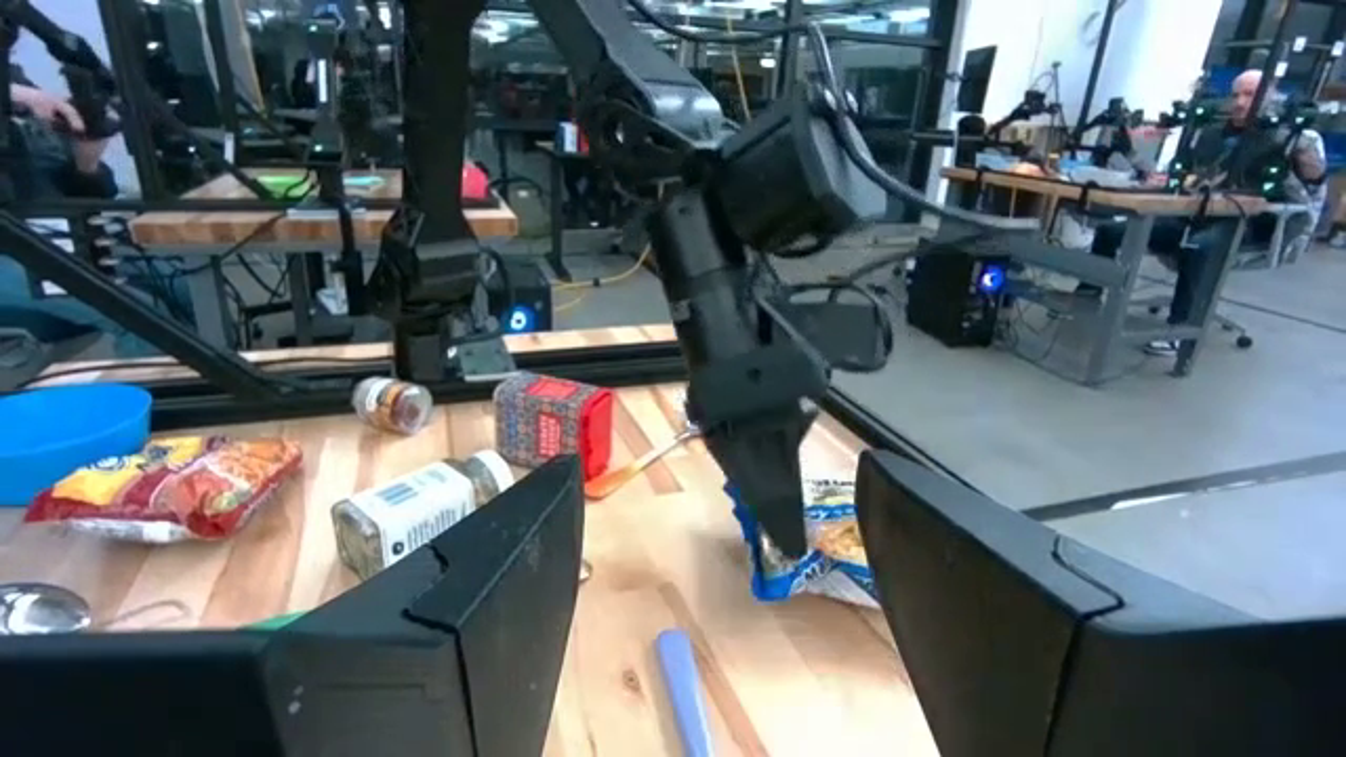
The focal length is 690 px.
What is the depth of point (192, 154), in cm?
159.4
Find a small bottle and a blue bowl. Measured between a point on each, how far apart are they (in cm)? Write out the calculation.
Small bottle: at (400, 514), depth ≈ 40.8 cm
Blue bowl: at (49, 413), depth ≈ 51.3 cm
Gap in the image plane ≈ 31.4 cm
Depth gap = 51.3 − 40.8 = 10.5 cm
Total distance = √(gap in the image plane² + depth gap²) = √(31.4² + 10.5²) = 33.1 cm
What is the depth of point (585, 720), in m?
0.33
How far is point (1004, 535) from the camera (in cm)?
7.5
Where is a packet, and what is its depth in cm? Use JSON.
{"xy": [179, 493], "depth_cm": 41.4}
